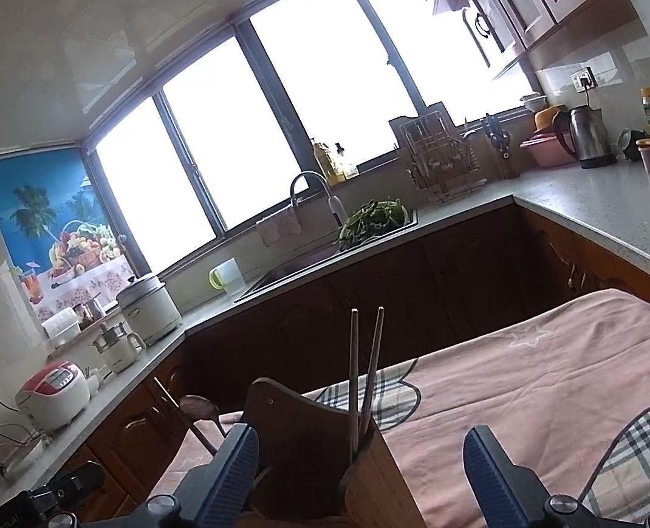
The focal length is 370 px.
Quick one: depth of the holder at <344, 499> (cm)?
roughly 17.3 cm
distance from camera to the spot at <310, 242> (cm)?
roughly 188.2 cm
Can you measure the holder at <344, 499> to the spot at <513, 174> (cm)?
roughly 156.0 cm
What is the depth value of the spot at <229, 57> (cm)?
roughly 194.0 cm
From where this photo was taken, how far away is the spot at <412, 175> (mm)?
roughly 1534 mm
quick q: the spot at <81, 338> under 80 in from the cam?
yes
